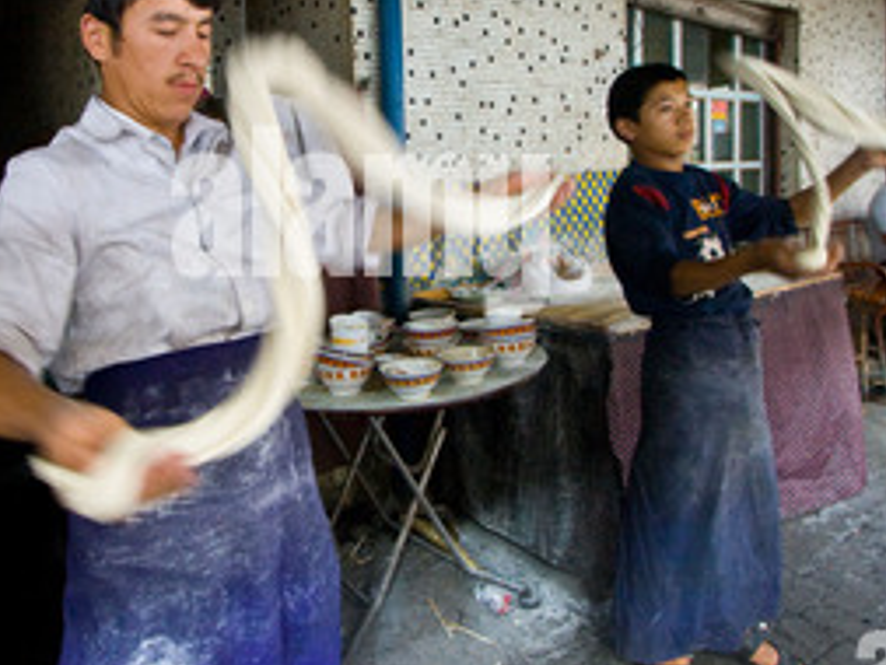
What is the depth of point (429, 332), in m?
3.378
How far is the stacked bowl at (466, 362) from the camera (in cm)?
314.0
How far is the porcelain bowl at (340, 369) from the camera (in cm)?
305.2
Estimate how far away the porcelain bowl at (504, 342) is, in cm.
332.4
